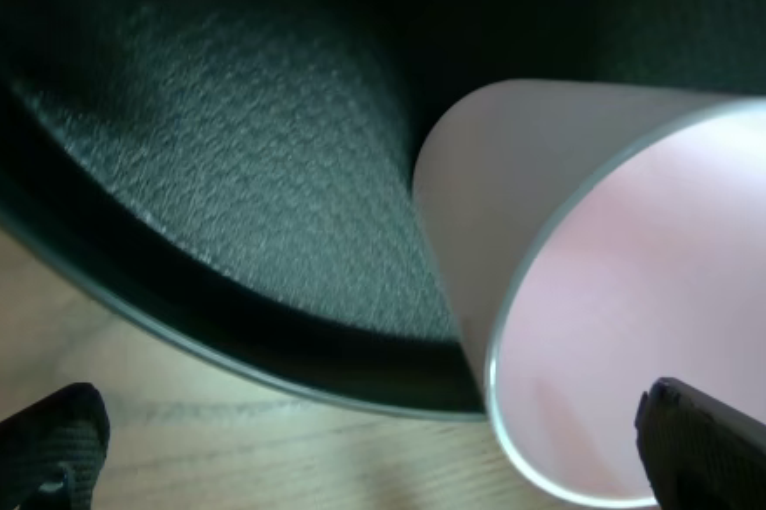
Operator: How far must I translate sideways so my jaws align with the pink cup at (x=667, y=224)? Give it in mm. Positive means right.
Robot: 72
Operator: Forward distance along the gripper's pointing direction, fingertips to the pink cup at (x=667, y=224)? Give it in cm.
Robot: 5.1
